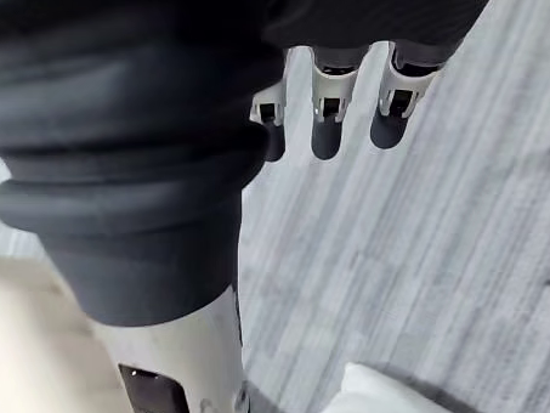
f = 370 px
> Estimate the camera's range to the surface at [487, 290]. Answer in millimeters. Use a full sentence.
The surface at [487, 290] lies at roughly 503 millimeters from the camera.
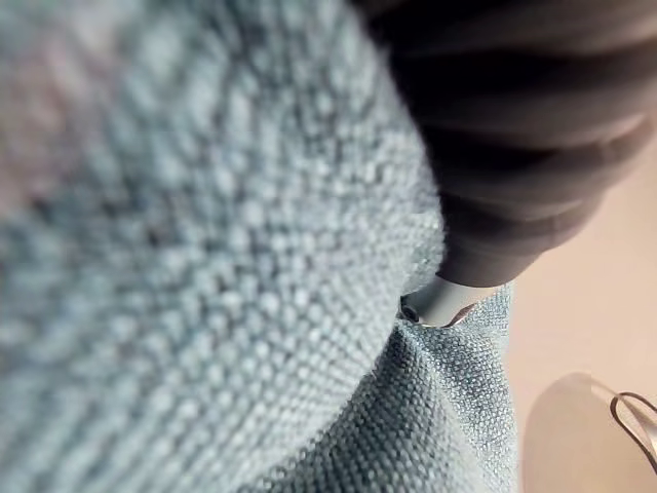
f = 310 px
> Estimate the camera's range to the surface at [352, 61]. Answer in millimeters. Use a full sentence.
The surface at [352, 61] lies at roughly 52 millimeters from the camera.
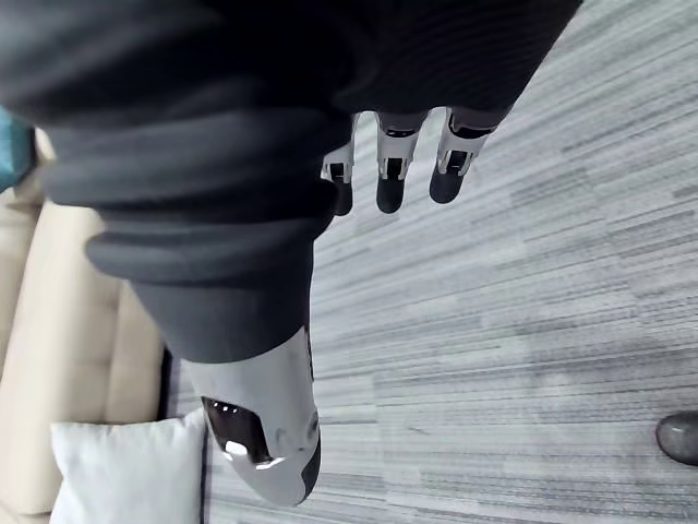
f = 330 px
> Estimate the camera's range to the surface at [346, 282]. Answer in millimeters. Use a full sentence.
The surface at [346, 282] lies at roughly 820 millimeters from the camera.
